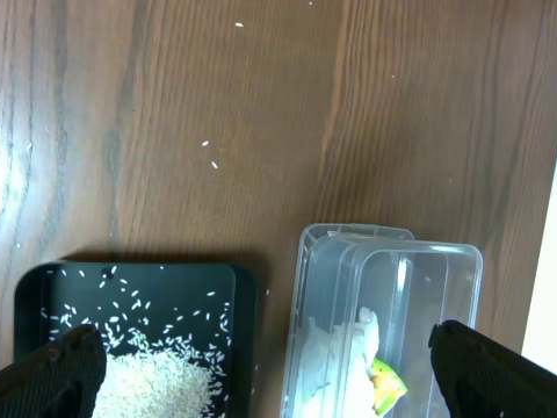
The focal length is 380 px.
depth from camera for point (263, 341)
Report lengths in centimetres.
That's 38.8 cm.
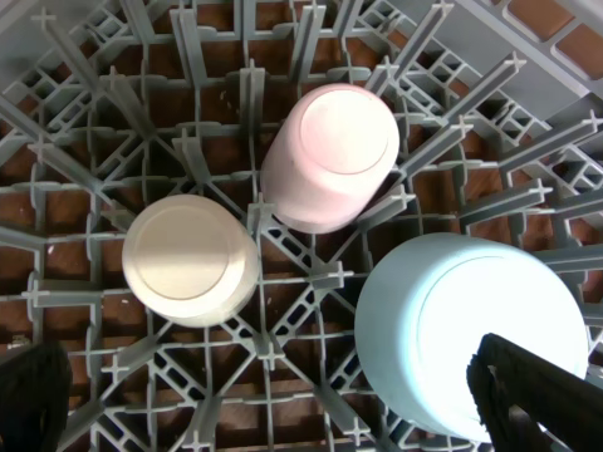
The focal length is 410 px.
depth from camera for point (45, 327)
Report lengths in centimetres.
That's 26.6 cm.
